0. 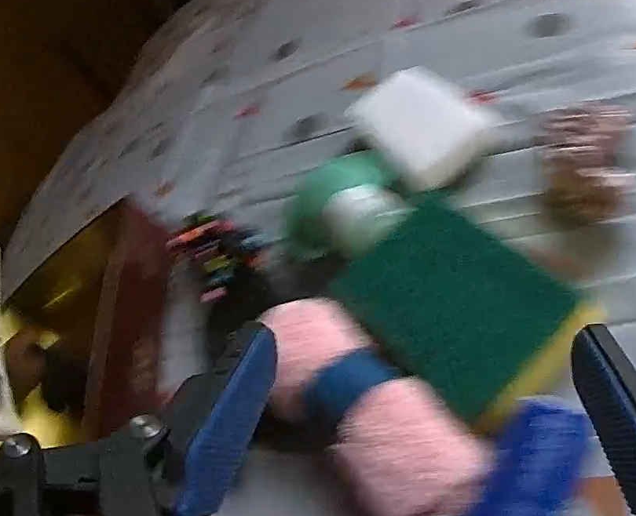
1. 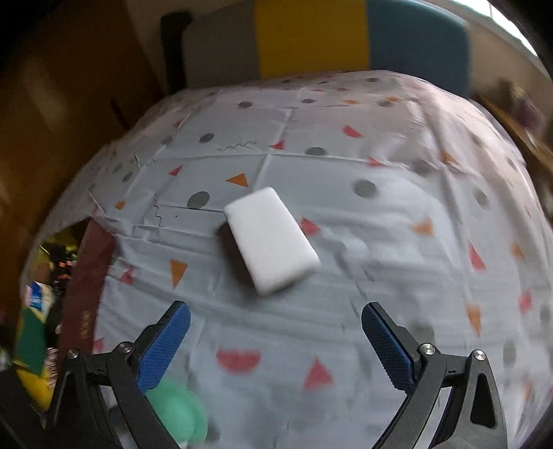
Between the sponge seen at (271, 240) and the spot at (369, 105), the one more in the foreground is the sponge seen at (271, 240).
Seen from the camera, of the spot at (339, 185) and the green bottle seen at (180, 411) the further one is the spot at (339, 185).
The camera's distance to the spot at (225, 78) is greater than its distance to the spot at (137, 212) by 37.7 centimetres.
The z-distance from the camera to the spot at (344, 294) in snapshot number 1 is 17.1 centimetres.
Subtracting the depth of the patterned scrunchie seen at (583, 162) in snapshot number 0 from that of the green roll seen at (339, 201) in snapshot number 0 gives 6.8 centimetres.
